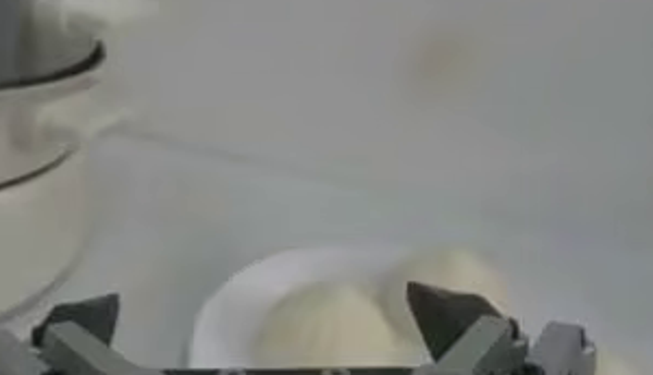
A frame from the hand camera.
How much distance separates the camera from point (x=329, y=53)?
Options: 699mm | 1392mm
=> 699mm
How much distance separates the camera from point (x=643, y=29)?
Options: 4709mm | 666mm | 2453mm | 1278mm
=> 666mm
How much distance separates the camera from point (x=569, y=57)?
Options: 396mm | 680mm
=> 680mm
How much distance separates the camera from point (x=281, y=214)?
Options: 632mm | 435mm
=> 632mm
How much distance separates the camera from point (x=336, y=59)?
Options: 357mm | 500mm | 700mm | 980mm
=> 700mm
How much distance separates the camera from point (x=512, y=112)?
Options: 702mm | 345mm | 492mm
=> 702mm
